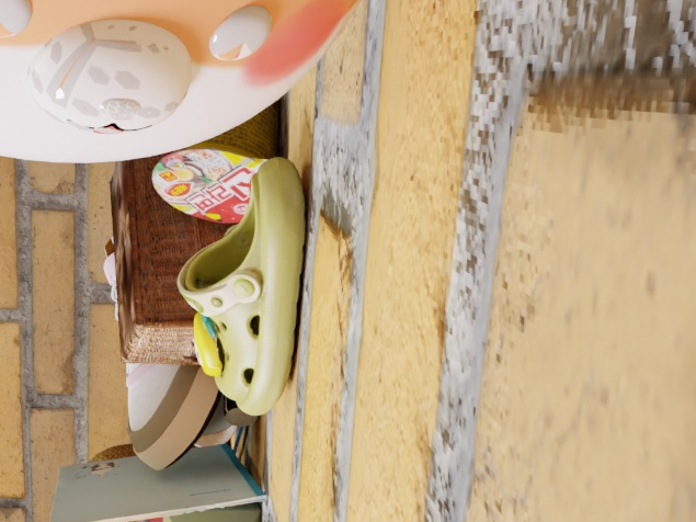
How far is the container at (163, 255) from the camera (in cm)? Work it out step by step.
Edge pixels: (159, 157), (168, 363)
True size across the view ≈ 17.8 cm
Size in the image = √((168 − 159)² + (363 − 157)²) = 206 px
Focal length ≈ 1010 px
Distance = focal length × true size ÷ size in the image = 1010 × 17.8 ÷ 206 = 87.3 cm
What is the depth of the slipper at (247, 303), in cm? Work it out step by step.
Edge pixels: (275, 158), (247, 415)
True size across the view ≈ 17.5 cm
Size in the image = √((275 − 247)² + (415 − 158)²) = 259 px
Distance = focal length × true size ÷ size in the image = 1010 × 17.5 ÷ 259 = 68.2 cm
